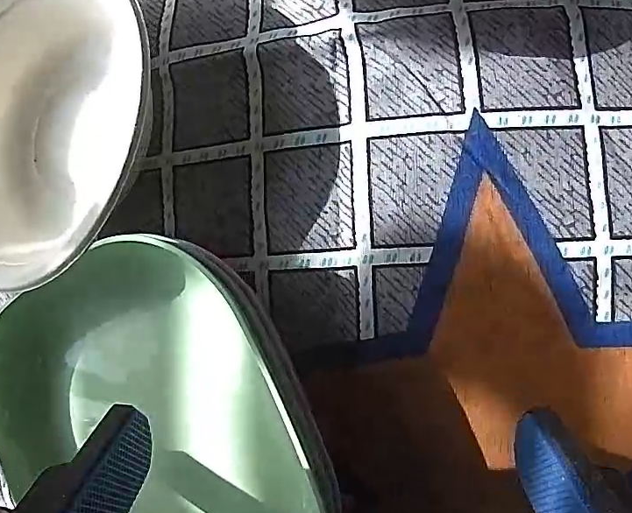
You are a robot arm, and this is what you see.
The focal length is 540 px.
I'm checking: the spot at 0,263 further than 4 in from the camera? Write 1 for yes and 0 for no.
1
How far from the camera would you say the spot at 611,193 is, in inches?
Estimated at 5.8 in.
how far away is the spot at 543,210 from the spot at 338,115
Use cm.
It's about 7.4 cm.
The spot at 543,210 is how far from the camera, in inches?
Estimated at 6.1 in.
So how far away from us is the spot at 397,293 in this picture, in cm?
About 17.1 cm.
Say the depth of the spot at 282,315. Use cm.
Its depth is about 18.4 cm.
